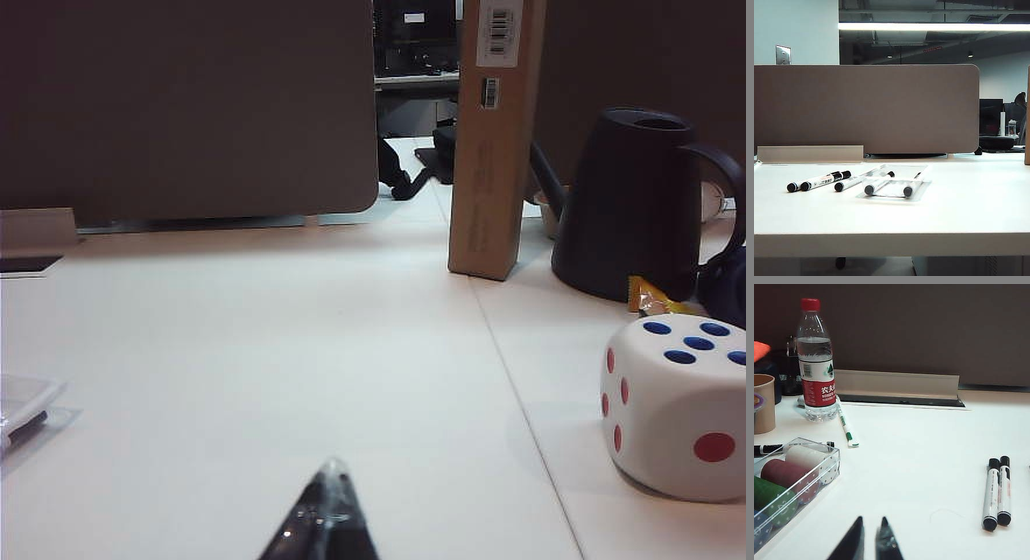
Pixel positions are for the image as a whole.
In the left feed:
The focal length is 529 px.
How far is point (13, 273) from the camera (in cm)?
65.8
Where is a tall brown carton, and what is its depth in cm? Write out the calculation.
Position in the image: (496, 140)
Edges: (457, 135), (530, 141)
Size in pixels = √((530 − 457)² + (141 − 135)²) = 73 px
True size ≈ 7.5 cm
Distance = focal length × true size ÷ size in pixels = 529 × 7.5 ÷ 73 = 54.3 cm
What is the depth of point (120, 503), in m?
0.320
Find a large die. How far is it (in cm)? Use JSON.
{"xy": [676, 403], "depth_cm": 28.8}
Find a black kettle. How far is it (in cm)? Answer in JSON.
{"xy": [635, 204], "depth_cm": 52.0}
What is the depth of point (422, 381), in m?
0.428
